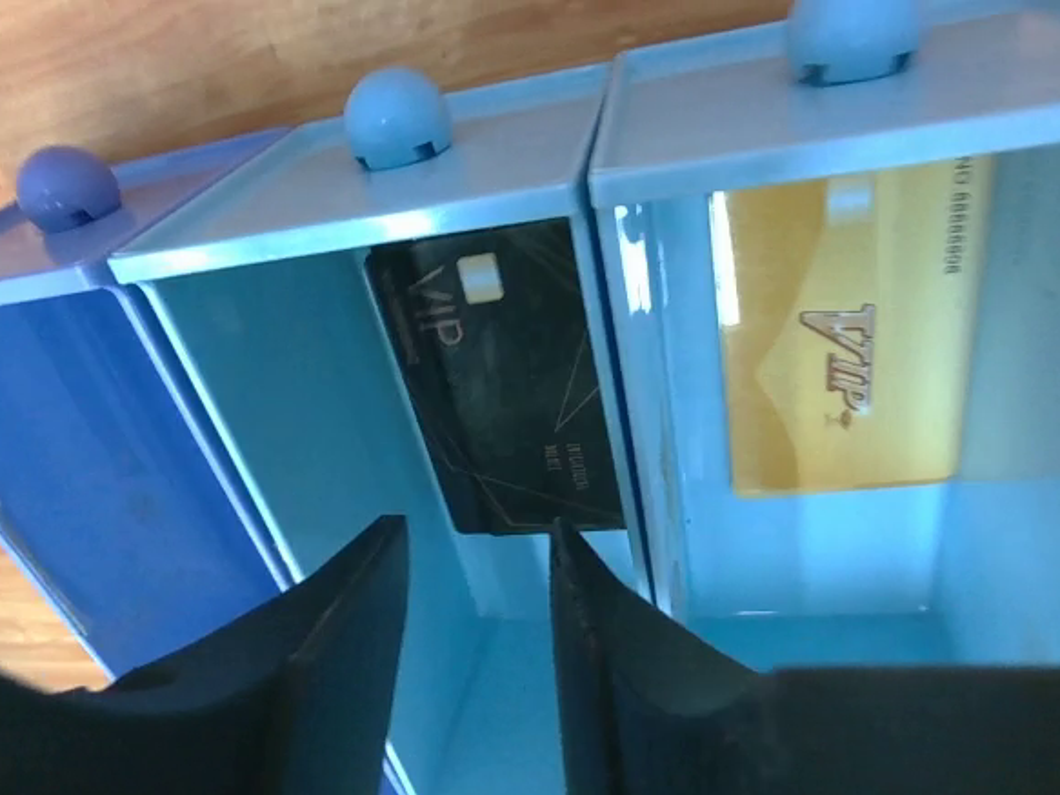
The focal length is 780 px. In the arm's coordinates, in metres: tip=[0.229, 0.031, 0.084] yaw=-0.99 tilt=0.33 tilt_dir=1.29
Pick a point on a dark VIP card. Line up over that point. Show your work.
Dark VIP card: pixel (475, 290)
Where the gripper would land: (527, 388)
Error right in the picture ~ -0.012 m
Error up in the picture ~ 0.026 m
Picture right, in the arm's axes = (cos(yaw), sin(yaw)) = (cos(-0.99), sin(-0.99)) = (0.549, -0.836)
Picture up, in the arm's axes = (-sin(yaw), cos(yaw)) = (0.836, 0.549)
Move = error right * picture right + error up * picture up = -0.012 * (0.549, -0.836) + 0.026 * (0.836, 0.549) = (0.015, 0.024) m
New position = tip + move = (0.229, 0.031) + (0.015, 0.024) = (0.244, 0.055) m
Distance to move = sqrt(0.015**2 + 0.024**2) = 0.028 m
Lined up before moving (within 0.02 m)? 0.028 >= 0.02, so no
